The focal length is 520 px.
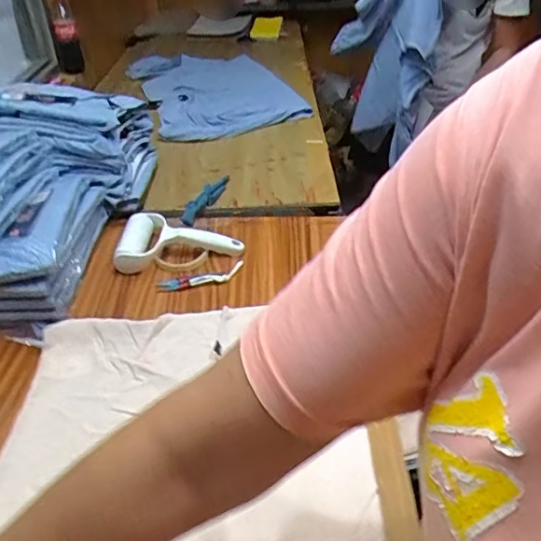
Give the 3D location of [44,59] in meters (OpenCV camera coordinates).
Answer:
(-0.550, -0.514, 1.263)

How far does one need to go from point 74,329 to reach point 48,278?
0.244 ft

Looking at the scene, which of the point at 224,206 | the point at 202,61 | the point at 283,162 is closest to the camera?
the point at 224,206

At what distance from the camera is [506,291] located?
0.21m

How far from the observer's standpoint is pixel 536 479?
7.93 inches

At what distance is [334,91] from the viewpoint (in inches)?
82.41

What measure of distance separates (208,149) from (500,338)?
0.98 metres

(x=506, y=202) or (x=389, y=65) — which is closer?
(x=506, y=202)

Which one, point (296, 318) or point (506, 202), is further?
point (296, 318)

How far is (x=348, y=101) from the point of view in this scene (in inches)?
84.25

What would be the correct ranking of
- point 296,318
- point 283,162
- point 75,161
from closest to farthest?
point 296,318, point 75,161, point 283,162

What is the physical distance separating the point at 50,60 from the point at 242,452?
51.24 inches

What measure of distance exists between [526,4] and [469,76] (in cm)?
22.0

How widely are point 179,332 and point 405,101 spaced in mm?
911

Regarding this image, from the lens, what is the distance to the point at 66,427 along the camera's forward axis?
579 millimetres

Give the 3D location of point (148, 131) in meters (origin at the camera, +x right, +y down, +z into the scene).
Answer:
(-0.251, -0.285, 1.069)

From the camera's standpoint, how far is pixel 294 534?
1.559 ft

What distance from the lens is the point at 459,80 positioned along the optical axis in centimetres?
150.9

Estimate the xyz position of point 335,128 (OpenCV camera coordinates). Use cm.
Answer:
(25.5, -56.0, 204.5)

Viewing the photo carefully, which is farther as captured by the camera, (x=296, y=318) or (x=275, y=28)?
(x=275, y=28)

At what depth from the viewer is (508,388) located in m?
0.21

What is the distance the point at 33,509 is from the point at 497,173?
30.5 centimetres

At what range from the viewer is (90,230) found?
31.91 inches
